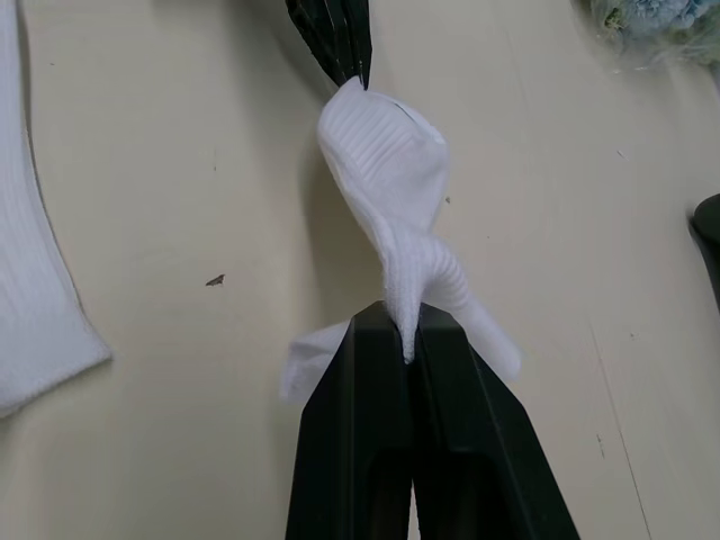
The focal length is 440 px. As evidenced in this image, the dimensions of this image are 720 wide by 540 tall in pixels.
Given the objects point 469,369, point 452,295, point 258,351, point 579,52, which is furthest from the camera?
point 579,52

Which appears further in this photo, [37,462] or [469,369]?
[37,462]

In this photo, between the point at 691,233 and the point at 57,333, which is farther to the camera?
the point at 691,233

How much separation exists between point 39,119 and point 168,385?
0.097m

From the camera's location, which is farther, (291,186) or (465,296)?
(291,186)

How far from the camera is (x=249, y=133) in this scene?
7.18 inches

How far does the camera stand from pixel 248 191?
6.92 inches

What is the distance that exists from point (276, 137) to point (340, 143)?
49mm

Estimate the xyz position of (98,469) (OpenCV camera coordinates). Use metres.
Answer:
(-0.078, 0.060, 0.130)

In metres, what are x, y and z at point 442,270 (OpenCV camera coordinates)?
(0.020, 0.001, 0.106)

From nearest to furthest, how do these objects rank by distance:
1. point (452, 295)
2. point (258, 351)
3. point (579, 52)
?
point (452, 295) < point (258, 351) < point (579, 52)

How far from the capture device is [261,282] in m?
0.170

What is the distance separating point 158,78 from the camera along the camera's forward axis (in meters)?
0.167

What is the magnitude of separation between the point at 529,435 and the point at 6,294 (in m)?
0.143

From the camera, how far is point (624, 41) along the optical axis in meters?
0.415

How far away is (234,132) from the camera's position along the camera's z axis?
17.9 cm

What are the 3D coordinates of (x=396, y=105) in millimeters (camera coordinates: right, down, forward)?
(14, -64, 174)

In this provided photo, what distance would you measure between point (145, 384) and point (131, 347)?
0.013 meters

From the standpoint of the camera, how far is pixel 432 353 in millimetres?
70

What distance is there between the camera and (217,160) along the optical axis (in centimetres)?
17.2

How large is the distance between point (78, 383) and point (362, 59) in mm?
155

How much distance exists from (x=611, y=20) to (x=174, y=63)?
408 mm

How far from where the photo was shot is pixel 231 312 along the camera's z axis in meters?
0.161
